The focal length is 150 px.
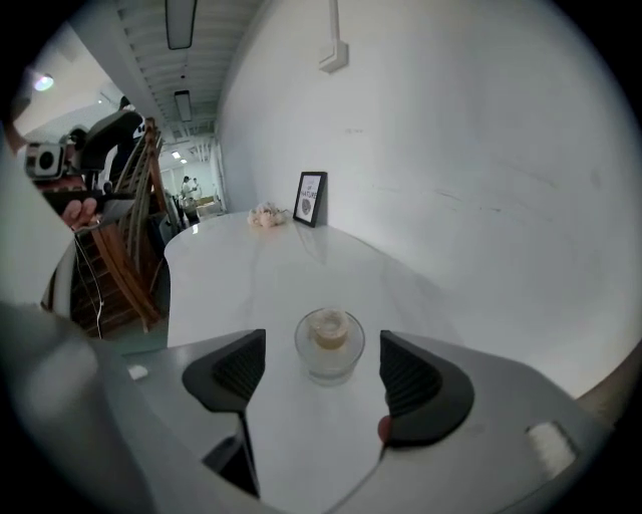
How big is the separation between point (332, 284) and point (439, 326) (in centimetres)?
20.9

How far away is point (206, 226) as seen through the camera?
2.146ft

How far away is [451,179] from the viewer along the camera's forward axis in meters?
0.228

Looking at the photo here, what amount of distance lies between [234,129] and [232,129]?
15.0 cm

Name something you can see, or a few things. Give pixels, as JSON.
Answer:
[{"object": "bottle", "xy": [328, 343]}]

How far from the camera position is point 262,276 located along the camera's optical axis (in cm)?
32.3

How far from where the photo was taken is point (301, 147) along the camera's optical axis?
55.0cm

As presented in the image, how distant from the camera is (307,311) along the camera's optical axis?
24.4 cm

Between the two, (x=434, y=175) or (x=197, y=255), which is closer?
(x=434, y=175)

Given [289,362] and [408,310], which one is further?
[408,310]

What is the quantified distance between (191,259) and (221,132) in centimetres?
306.8

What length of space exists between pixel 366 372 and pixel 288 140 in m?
0.844

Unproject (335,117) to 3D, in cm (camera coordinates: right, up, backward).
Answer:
(4.6, 43.1, -37.7)

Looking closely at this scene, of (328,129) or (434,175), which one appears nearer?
(434,175)

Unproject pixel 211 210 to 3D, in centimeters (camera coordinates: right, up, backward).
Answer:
(-336.3, 140.1, -396.8)

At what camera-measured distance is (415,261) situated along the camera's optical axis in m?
0.354

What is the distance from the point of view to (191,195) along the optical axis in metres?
3.571

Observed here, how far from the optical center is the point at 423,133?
0.755 ft
